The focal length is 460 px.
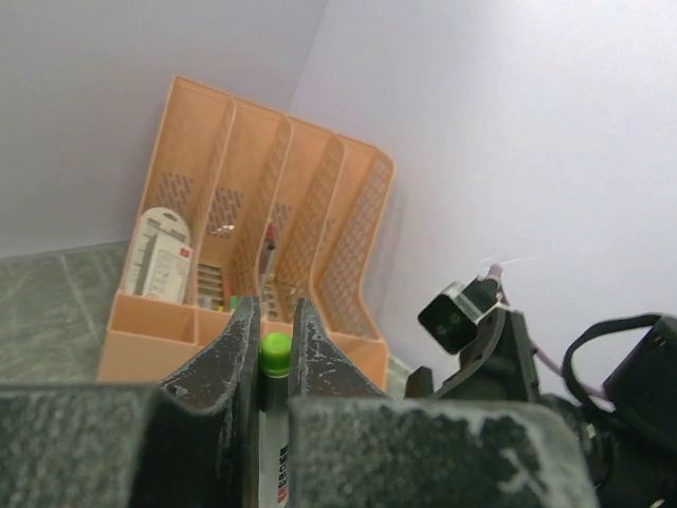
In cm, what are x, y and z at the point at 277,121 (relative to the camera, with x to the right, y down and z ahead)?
(-9.0, -19.4, 66.5)

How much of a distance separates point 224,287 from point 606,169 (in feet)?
1.80

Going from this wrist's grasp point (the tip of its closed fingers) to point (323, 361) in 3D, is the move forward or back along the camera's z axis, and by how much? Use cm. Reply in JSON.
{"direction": "back", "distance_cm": 5.7}

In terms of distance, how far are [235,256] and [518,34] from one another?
0.52 m

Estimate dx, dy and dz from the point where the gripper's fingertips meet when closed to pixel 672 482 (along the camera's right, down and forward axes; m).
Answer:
(0.216, 0.118, 0.137)

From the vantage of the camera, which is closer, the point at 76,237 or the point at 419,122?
the point at 76,237

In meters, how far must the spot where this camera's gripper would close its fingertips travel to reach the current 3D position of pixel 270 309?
0.54

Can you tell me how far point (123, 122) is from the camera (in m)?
0.61

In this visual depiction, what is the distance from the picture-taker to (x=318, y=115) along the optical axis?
819mm

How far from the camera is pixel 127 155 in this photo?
2.105 feet

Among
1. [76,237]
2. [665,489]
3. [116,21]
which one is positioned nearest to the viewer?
[665,489]

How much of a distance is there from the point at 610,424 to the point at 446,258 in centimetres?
45.5

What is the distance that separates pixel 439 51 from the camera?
2.279ft

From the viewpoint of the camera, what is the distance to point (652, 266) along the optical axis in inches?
23.52

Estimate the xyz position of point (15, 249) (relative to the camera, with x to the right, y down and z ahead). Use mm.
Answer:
(-433, -6, 576)

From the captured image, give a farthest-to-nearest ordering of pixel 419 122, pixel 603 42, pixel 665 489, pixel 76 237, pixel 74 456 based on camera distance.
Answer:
1. pixel 419 122
2. pixel 76 237
3. pixel 603 42
4. pixel 665 489
5. pixel 74 456

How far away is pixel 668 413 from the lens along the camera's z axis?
265 mm

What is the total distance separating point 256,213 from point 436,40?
0.37 m

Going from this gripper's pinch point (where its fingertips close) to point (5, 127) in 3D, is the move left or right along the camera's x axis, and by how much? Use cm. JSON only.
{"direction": "left", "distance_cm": 36.2}

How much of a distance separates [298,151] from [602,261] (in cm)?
44.6

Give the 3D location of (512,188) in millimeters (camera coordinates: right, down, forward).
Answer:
(245, -92, 668)

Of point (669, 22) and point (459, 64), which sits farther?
point (459, 64)

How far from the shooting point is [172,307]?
18.83 inches

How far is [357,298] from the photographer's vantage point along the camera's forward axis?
2.229ft

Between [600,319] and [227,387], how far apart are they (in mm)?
672

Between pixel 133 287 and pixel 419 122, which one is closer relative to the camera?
pixel 133 287

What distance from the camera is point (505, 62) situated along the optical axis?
65.1 cm
